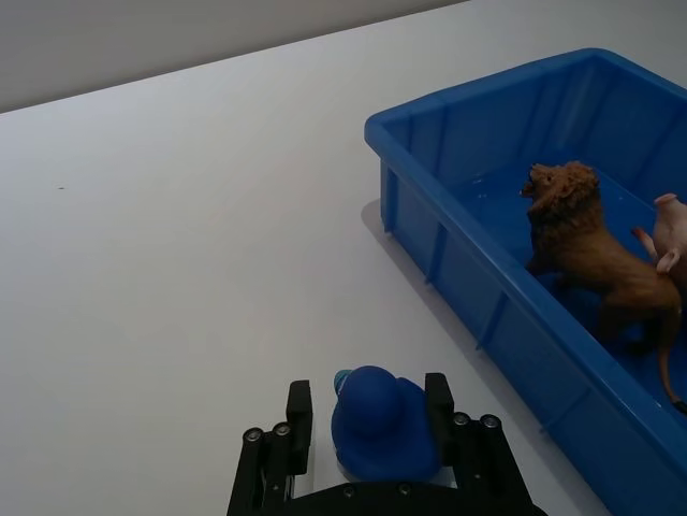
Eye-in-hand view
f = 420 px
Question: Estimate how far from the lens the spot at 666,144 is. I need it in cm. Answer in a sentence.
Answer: Relative to the camera, the spot at 666,144 sits at a depth of 24.4 centimetres.

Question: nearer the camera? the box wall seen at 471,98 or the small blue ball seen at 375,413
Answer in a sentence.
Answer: Of the box wall seen at 471,98 and the small blue ball seen at 375,413, the camera is closer to the small blue ball.

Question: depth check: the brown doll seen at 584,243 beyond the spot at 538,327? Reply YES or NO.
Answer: YES.

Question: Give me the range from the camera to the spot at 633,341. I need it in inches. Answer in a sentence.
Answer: Along the camera's viewing axis, the spot at 633,341 is 8.0 inches out.

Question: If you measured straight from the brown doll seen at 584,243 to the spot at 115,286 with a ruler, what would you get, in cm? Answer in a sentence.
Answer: A straight line from the brown doll seen at 584,243 to the spot at 115,286 would be 23.6 centimetres long.

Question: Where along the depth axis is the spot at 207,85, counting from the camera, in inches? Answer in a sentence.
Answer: The camera sees the spot at 207,85 at a depth of 14.6 inches.

